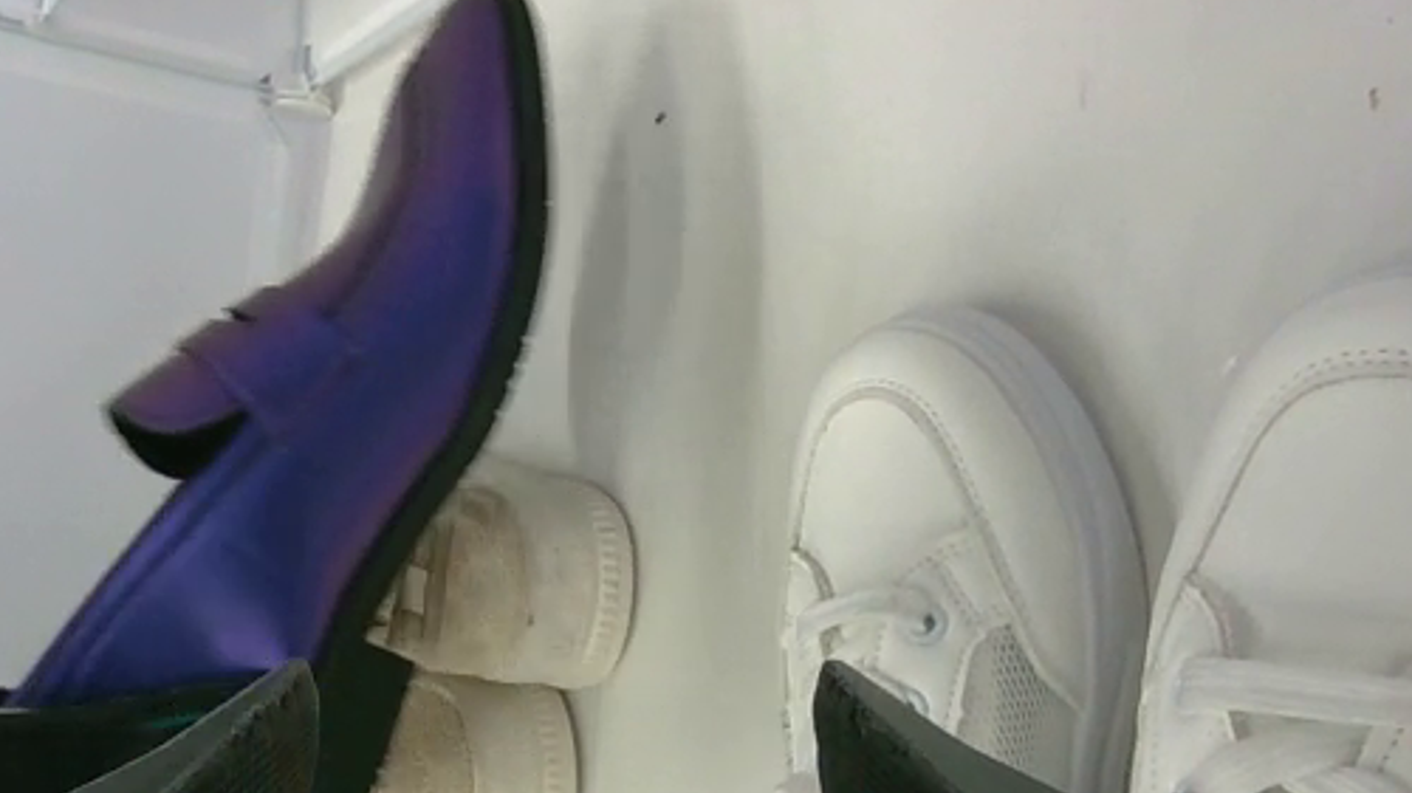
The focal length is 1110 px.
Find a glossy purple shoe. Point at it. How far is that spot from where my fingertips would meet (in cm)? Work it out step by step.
Where the fingertips would meet: at (562, 682), depth: about 14.9 cm
Glossy purple shoe: at (320, 413), depth: about 31.1 cm
Forward = object depth - fingertip depth = 31.1 - 14.9 = 16.2 cm
Right of the fingertips: about -7.0 cm
Down from the fingertips: about -5.3 cm
Distance = sqrt(forward^2 + right^2 + down^2) = sqrt(16.2^2 + (-7.0)^2 + (-5.3)^2) = 18.4 cm
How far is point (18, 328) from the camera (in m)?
0.61
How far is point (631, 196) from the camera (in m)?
0.42
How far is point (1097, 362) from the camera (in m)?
0.27
